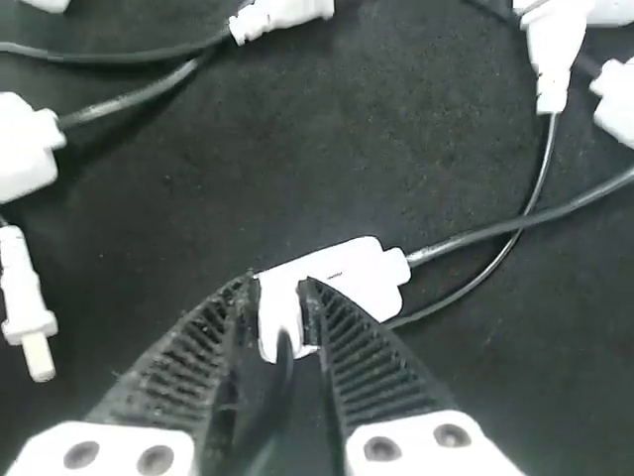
Prompt: the depth at the white block at (347, 273)?
A) 142 mm
B) 99 mm
Response: A) 142 mm

Prompt: the depth at the black lead at (475, 233)?
A) 169 mm
B) 111 mm
C) 72 mm
Response: A) 169 mm

Prompt: the depth at pixel (594, 300)?
A) 83 mm
B) 171 mm
C) 351 mm
Response: B) 171 mm

Prompt: the depth at pixel (216, 134)?
A) 78 mm
B) 167 mm
C) 356 mm
D) 37 mm
Response: B) 167 mm

Prompt: the depth at pixel (224, 15)?
A) 50 mm
B) 169 mm
C) 112 mm
D) 75 mm
Response: B) 169 mm

Prompt: the depth at pixel (329, 108)?
A) 266 mm
B) 418 mm
C) 108 mm
D) 169 mm
Response: D) 169 mm

Prompt: depth of pixel (153, 17)
A) 168 mm
B) 760 mm
C) 79 mm
D) 357 mm
Response: A) 168 mm

Prompt: What's the range from the camera to pixel (379, 128)?
A) 170 mm
B) 87 mm
Response: A) 170 mm

